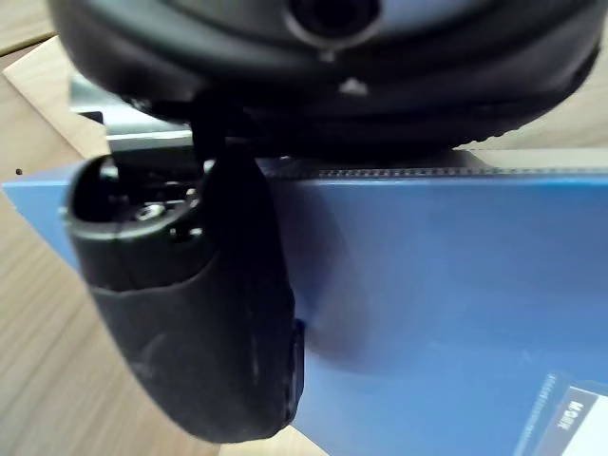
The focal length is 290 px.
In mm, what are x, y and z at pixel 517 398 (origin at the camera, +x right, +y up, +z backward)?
(67, -54, -92)

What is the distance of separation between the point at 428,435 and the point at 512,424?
0.038 m

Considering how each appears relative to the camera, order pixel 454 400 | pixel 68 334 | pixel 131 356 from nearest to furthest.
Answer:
pixel 131 356 → pixel 454 400 → pixel 68 334

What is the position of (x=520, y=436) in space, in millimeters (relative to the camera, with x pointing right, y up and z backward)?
(77, -75, -103)

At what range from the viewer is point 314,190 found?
0.073 m

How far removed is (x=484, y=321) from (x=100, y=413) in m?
0.281

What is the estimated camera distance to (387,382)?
4.34 inches

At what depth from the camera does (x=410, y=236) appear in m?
0.071

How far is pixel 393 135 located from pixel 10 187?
14.6 centimetres

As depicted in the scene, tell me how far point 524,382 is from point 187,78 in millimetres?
119

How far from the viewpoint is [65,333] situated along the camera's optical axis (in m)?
0.210

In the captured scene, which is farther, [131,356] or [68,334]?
[68,334]

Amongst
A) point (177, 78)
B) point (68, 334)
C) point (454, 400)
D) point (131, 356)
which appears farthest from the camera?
point (68, 334)

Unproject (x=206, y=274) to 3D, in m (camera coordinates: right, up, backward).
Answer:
(-0.020, -0.008, -0.056)

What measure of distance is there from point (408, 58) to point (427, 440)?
0.491ft

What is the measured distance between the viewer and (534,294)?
7.2 cm

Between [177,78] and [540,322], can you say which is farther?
[540,322]

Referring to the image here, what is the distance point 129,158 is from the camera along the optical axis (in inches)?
2.25

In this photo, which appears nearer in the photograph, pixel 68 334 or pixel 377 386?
pixel 377 386

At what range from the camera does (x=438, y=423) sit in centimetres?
11.6

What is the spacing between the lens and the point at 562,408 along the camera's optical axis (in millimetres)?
86

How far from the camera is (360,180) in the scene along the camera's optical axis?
0.218 feet
